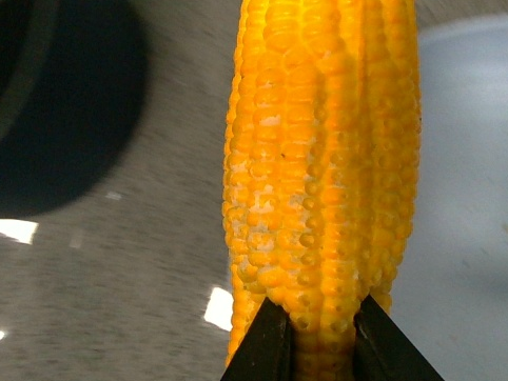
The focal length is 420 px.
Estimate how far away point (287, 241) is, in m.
0.08
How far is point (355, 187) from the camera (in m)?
0.09
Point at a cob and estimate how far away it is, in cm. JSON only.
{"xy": [323, 134], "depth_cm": 8.5}
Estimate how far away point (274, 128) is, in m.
0.09
